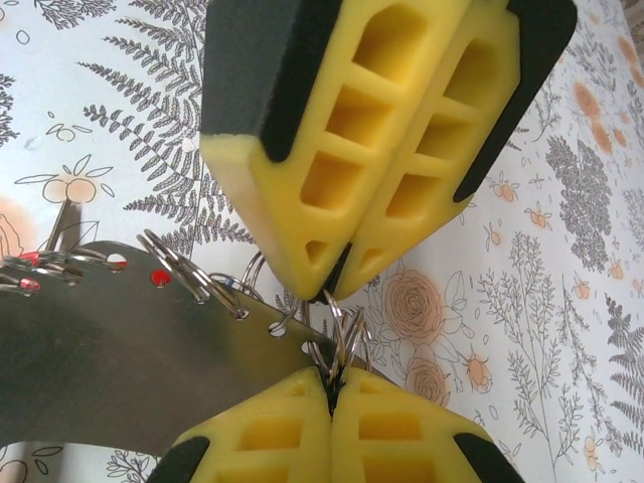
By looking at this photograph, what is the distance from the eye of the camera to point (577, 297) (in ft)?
0.93

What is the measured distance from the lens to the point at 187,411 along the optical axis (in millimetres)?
114

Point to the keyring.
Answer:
[189,275]

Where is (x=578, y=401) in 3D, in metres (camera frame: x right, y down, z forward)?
(0.164, 0.104, 0.252)

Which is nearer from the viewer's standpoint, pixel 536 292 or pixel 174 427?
pixel 174 427

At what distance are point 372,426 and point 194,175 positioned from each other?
0.457 ft

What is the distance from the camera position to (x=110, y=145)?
0.16 metres

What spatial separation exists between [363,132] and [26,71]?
161 millimetres

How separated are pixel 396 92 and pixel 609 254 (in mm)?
347

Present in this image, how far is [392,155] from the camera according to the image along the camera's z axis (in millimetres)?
69

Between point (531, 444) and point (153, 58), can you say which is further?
point (531, 444)

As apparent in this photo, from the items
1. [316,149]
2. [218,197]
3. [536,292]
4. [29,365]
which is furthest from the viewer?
[536,292]

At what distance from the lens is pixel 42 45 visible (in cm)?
16.1

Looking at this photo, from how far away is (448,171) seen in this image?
0.08 m

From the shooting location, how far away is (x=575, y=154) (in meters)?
0.35

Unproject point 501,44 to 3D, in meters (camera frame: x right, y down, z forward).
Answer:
(0.030, -0.033, 0.066)

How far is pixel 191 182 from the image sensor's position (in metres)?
0.17
